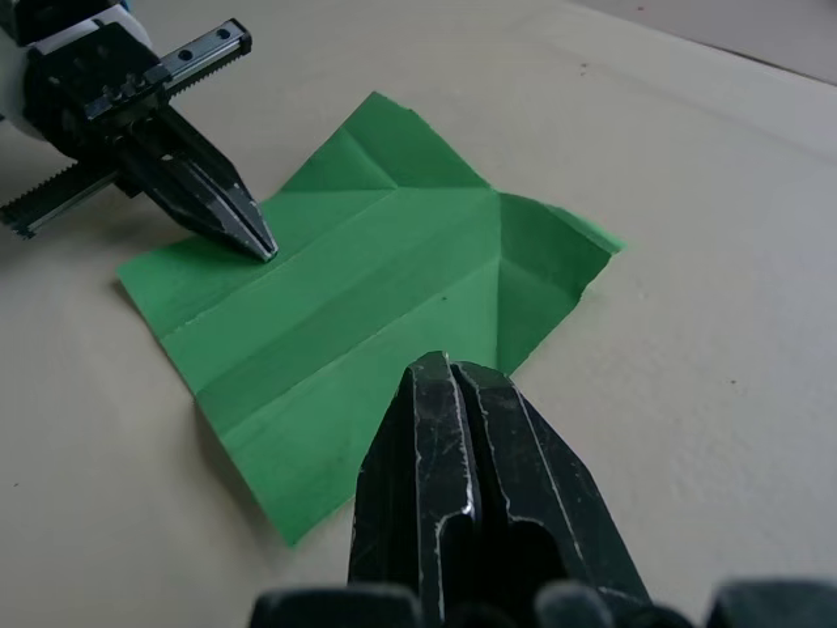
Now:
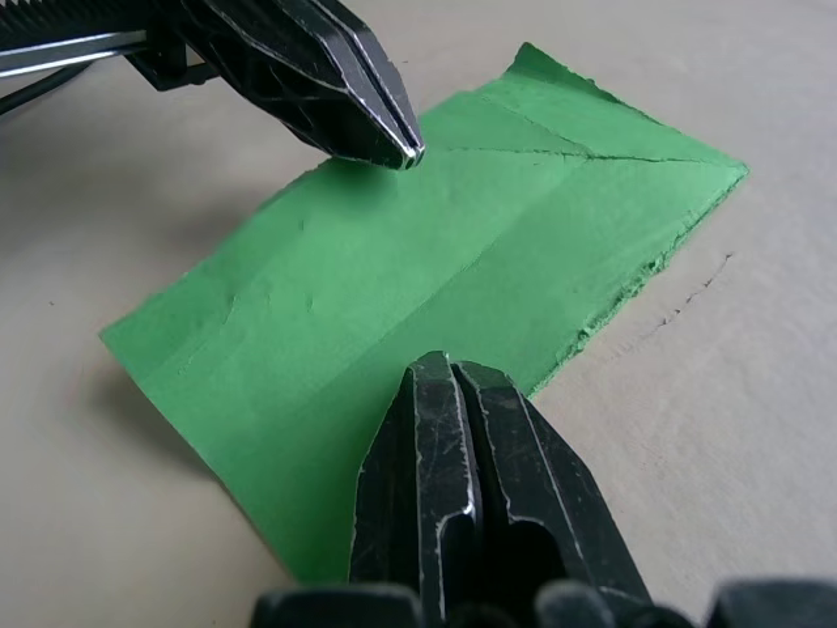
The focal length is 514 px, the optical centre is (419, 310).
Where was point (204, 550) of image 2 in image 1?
[141, 420]
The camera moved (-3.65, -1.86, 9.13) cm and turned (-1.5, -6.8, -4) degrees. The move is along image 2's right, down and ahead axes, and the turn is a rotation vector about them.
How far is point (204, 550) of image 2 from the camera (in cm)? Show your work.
In image 1: (141, 420)
Lens distortion: small
Corrected for the turn = (141, 420) rotated by (1.5, 6.8, 4) degrees = (210, 384)
Shift in y = 384 - 550 = -166 px
Pixels from centre = 384 - 310 = 74 px
Depth = (focal length * move down - pixels from centre * move ahead) / shift = (514 * (-1.86) - 74 * 9.13) / (-166) = (-956.04 - 675.62) / (-166) = -1631.66 / (-166) = 9.8 cm
